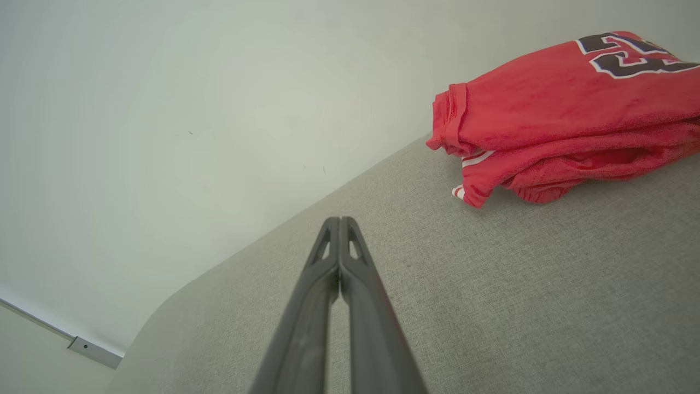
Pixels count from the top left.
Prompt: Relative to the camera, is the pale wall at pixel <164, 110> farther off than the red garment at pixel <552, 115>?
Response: yes

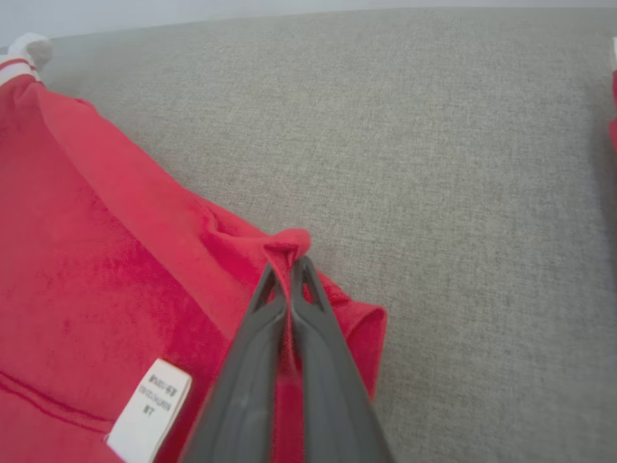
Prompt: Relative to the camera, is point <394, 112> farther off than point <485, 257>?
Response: yes

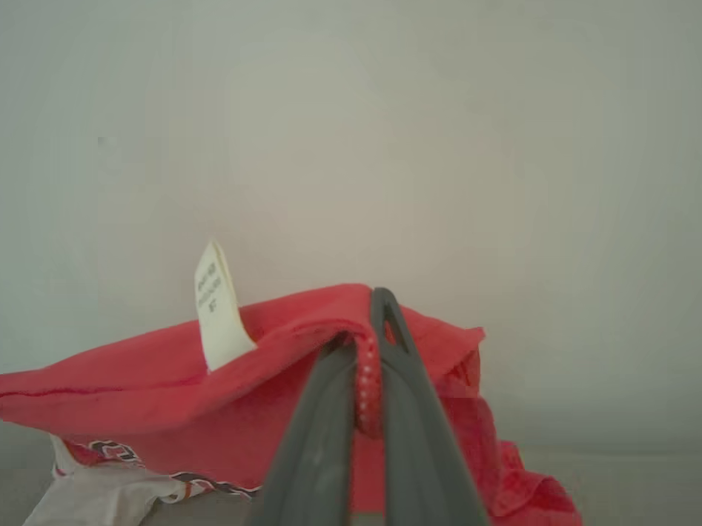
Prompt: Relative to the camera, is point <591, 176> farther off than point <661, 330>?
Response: no

